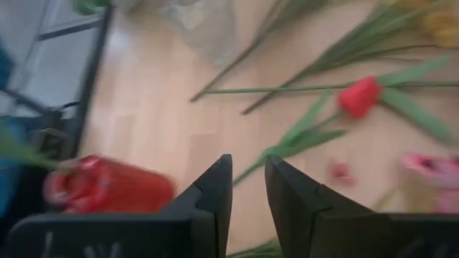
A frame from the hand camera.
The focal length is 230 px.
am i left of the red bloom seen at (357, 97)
Yes
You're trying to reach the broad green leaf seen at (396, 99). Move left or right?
Right
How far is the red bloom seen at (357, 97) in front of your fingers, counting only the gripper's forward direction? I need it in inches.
Around 5.2 in
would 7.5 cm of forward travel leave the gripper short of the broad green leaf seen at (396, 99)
Yes
